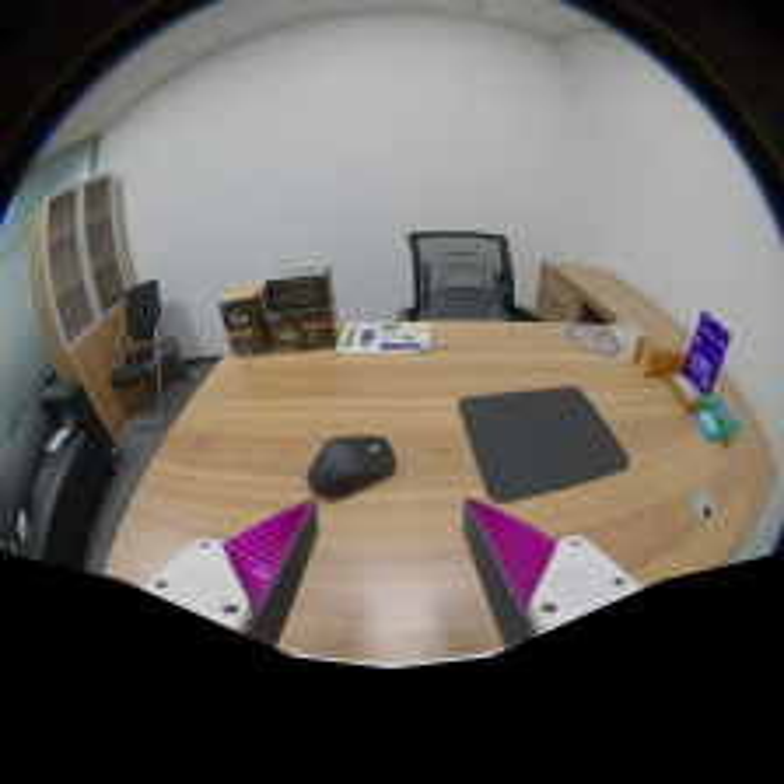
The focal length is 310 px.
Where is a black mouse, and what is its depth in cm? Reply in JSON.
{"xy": [344, 467], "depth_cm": 35.7}
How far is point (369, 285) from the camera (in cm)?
179.2
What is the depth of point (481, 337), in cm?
67.9
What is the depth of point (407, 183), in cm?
141.6
